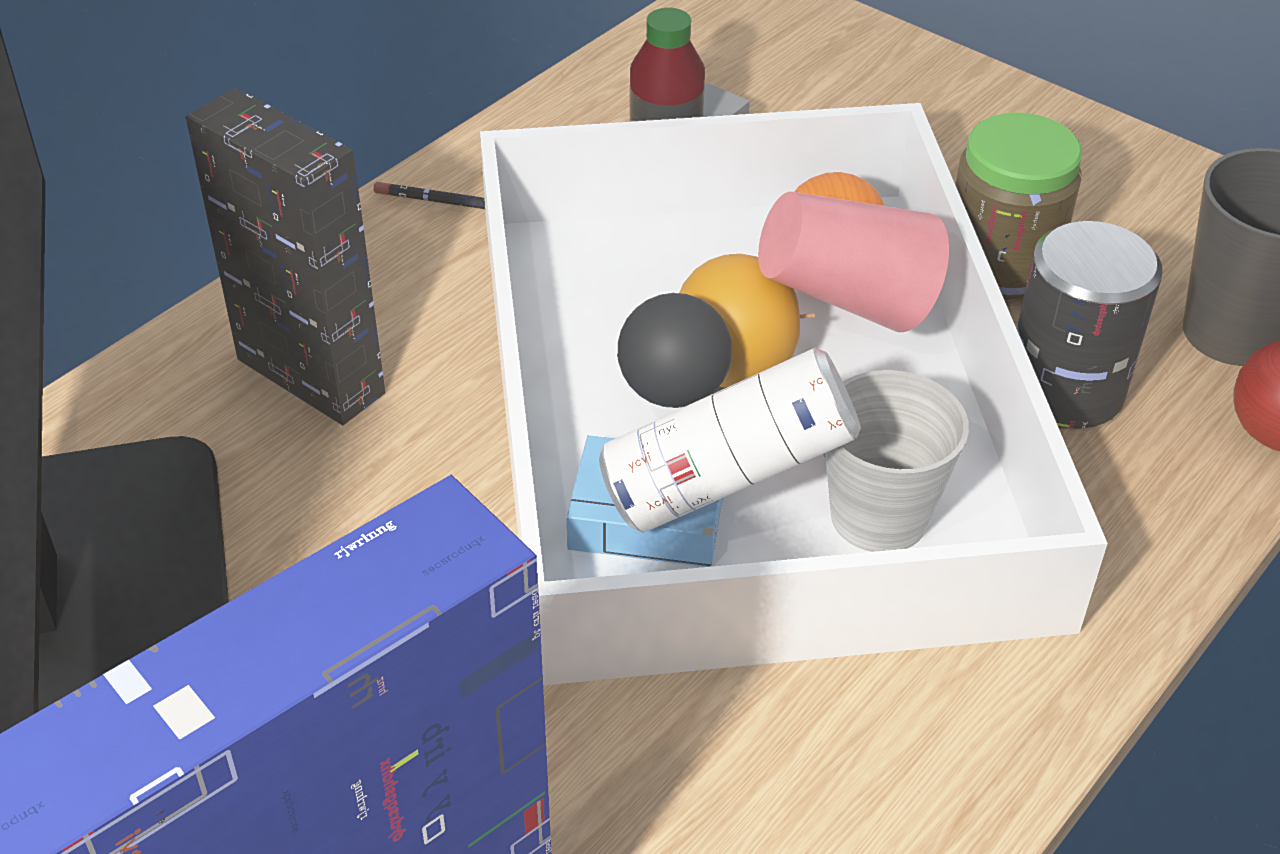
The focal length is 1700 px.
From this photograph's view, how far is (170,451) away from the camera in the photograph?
1006 millimetres

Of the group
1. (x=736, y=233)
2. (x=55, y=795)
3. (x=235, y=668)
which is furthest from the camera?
(x=736, y=233)

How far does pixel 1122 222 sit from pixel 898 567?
0.436 metres

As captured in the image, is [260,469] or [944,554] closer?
[944,554]

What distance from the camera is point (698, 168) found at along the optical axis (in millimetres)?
1161

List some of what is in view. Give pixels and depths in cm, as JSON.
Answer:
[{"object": "box", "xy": [290, 252], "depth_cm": 95.7}]

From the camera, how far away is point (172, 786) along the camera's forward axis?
51.7 centimetres

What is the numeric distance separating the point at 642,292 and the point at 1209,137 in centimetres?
196.5

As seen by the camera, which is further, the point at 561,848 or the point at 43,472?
the point at 43,472

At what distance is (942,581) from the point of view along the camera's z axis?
2.893ft

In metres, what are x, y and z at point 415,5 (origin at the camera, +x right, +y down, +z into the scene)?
(-0.406, -0.762, 3.066)

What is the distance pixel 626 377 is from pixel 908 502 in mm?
176

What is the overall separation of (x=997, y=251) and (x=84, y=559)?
59.0 cm

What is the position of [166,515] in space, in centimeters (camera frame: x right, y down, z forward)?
(-27.1, 5.1, 97.0)

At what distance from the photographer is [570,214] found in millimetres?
1175

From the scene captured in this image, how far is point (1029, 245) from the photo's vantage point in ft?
3.563

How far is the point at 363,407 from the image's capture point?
1044 mm

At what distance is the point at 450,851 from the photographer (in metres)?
0.658
